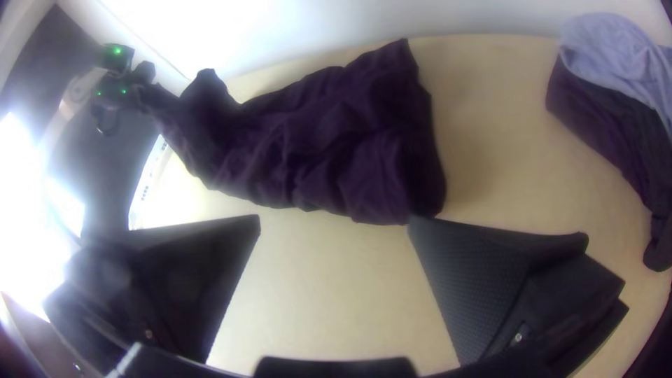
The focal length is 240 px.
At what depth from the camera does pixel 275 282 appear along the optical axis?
0.937ft

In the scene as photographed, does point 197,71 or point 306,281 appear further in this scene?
point 197,71

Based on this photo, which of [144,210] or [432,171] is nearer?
[432,171]

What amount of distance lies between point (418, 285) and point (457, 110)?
0.212 metres

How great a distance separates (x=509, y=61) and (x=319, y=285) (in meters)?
0.399

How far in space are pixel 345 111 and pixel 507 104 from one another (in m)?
0.207

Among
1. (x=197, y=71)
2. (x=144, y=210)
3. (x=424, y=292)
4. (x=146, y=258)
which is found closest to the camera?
(x=146, y=258)

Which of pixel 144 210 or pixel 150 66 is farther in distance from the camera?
pixel 144 210

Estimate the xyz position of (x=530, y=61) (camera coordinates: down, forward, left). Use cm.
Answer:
(-14.3, 24.1, -28.1)

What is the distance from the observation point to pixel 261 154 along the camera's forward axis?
1.055 ft

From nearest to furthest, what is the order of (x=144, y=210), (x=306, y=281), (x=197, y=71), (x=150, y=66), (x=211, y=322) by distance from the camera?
(x=211, y=322), (x=306, y=281), (x=150, y=66), (x=144, y=210), (x=197, y=71)

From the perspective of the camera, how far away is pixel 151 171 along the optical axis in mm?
859

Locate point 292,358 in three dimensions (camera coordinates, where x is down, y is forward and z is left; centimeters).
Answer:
(24.8, 22.1, 5.4)

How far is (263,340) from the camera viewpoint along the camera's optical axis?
24.9 centimetres

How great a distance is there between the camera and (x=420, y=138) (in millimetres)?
246

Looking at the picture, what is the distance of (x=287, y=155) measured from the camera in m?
0.293

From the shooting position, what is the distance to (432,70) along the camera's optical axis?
1.048 feet

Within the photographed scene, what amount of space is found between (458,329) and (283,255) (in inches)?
10.70

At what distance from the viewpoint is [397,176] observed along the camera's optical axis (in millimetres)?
215

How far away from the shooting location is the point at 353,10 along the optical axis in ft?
1.493

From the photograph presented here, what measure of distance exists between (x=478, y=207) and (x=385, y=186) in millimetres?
104

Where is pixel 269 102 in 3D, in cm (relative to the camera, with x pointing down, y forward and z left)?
(-10.7, 42.6, 12.5)

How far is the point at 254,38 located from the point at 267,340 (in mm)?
738
